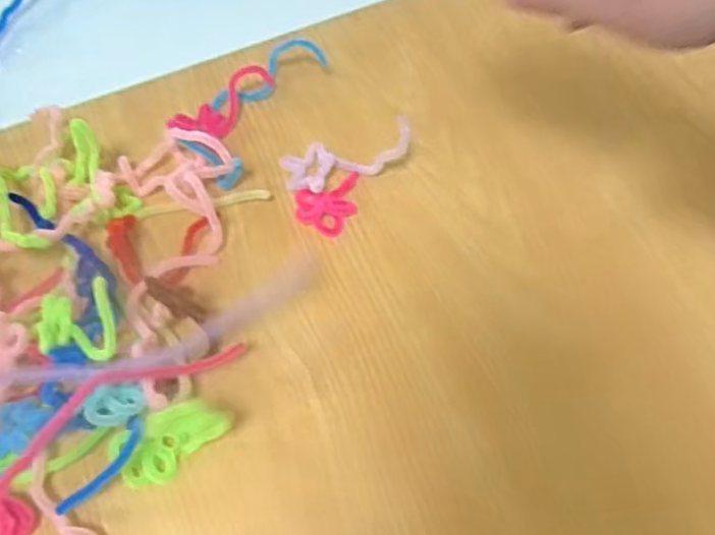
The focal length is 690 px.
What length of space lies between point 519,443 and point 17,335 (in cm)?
30.1

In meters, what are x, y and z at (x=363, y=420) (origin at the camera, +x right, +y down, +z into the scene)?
(0.003, 0.092, 0.418)

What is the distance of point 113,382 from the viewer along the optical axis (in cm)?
40.9

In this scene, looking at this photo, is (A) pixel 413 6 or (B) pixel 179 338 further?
(A) pixel 413 6

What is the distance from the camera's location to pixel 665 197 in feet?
1.587

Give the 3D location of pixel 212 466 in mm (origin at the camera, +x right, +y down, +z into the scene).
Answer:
(-86, 118, 412)

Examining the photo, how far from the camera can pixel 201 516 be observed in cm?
39.9

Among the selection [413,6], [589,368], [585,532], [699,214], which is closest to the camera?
[585,532]

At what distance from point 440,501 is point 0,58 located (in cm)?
49.9

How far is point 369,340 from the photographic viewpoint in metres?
0.443

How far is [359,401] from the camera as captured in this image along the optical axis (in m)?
0.424

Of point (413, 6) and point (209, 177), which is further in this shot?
point (413, 6)

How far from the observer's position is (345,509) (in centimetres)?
39.4

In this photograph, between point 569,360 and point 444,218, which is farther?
point 444,218

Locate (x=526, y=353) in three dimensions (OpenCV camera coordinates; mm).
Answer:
(106, 54, 437)

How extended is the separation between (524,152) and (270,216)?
19.2 cm

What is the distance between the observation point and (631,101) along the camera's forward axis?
1.736ft

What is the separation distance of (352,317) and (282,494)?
0.118m

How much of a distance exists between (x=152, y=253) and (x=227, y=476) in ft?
0.546

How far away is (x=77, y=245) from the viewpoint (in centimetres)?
45.6

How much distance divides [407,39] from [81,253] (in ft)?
1.004

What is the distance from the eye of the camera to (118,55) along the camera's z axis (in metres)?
0.604

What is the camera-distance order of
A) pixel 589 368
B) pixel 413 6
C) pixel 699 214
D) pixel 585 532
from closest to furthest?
1. pixel 585 532
2. pixel 589 368
3. pixel 699 214
4. pixel 413 6
